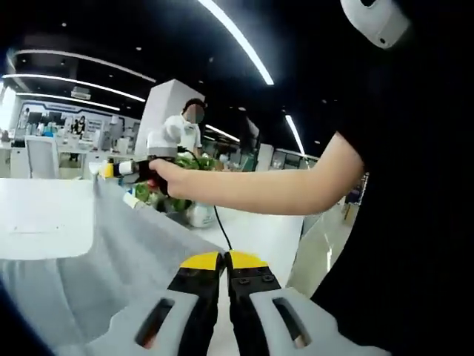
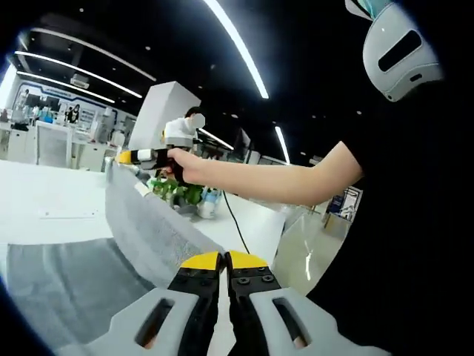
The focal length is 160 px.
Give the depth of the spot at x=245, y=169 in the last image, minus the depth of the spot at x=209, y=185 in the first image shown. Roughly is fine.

48 millimetres

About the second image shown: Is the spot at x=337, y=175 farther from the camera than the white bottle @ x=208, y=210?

nope

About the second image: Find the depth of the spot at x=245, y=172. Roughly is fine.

298 millimetres

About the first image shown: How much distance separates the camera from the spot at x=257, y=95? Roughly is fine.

3298 millimetres

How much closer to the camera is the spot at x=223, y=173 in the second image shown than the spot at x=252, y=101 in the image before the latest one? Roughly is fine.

3326 millimetres

